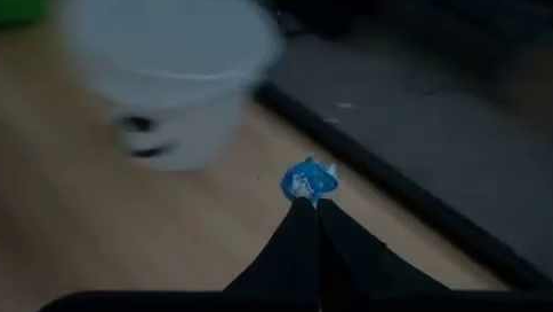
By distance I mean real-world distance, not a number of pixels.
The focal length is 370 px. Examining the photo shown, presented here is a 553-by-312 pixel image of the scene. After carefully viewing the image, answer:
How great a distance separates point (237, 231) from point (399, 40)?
252.6cm

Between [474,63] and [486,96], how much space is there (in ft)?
1.29

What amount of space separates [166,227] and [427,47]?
8.726ft

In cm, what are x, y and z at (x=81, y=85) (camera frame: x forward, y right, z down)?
(37.1, -19.5, -7.0)

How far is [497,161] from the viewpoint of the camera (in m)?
1.90

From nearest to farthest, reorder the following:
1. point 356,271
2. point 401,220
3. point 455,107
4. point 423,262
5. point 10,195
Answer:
point 356,271, point 10,195, point 423,262, point 401,220, point 455,107

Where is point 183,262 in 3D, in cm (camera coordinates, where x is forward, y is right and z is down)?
(27.8, -6.9, 7.9)

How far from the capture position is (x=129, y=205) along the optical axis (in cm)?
29.8

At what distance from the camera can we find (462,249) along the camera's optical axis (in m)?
0.35

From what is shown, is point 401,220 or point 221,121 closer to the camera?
point 221,121

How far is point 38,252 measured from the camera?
0.843 feet

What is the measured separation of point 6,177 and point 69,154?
0.05 metres

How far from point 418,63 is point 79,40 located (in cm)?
241.2

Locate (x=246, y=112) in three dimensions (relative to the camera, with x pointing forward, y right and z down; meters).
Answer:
(0.405, -0.033, -0.047)

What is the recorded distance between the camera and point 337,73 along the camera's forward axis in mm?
2054

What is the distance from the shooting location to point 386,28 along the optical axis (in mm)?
2593

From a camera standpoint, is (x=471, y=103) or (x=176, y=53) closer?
(x=176, y=53)

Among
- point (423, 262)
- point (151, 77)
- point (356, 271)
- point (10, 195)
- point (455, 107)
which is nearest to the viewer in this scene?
point (356, 271)

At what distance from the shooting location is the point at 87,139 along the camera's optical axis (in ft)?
1.08

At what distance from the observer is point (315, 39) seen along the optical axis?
2.24 m

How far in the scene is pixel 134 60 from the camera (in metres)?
0.32

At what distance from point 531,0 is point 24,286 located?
2.81 metres
